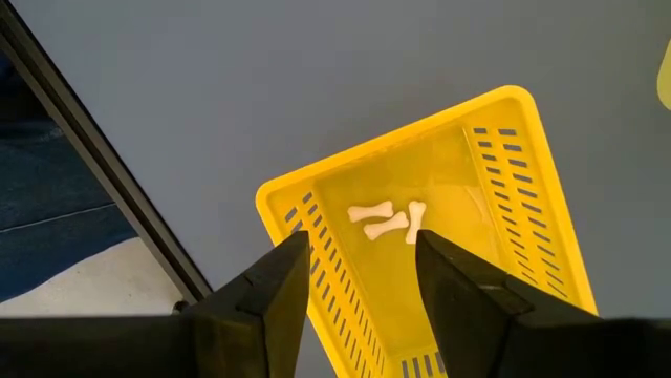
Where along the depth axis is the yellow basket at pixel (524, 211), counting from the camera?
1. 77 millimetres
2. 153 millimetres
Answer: 2.
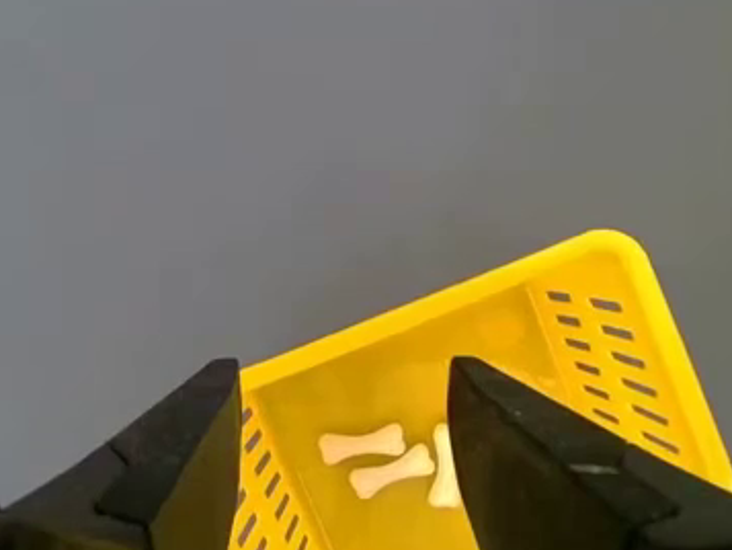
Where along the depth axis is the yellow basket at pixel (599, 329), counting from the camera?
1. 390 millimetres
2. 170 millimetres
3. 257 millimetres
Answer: 2.
